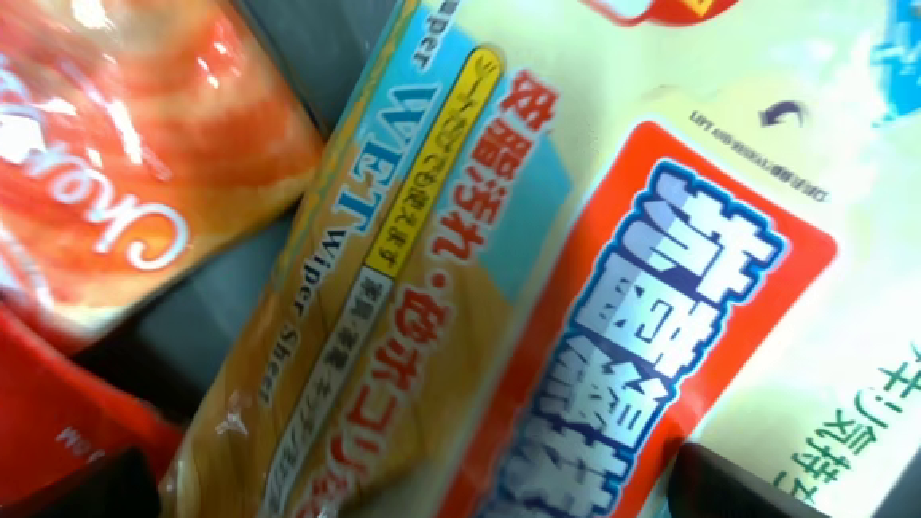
<question>How much should the end effector move right or left, up or down, and forward or back to get to the red pouch seen at x=13, y=416? A rough figure will do. Reply in plain English.</question>
<answer>69 mm to the left, 12 mm up and 0 mm forward from the fingertips.</answer>
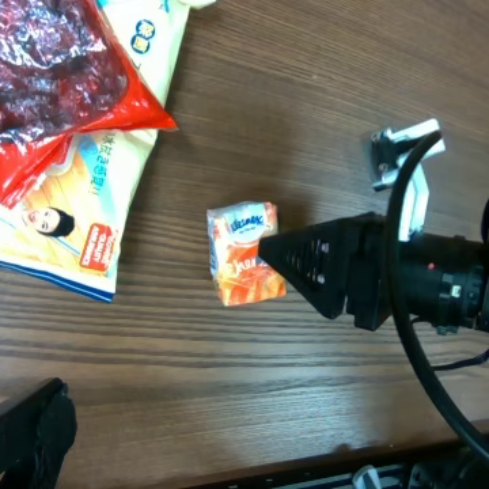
<question>How much should the end effector move right or left, up or down, and forward or back to get to the red bag seen at x=23, y=61? A rough figure will do. Reply in plain English.</question>
<answer>136 mm to the left, 59 mm up and 169 mm forward from the fingertips.</answer>
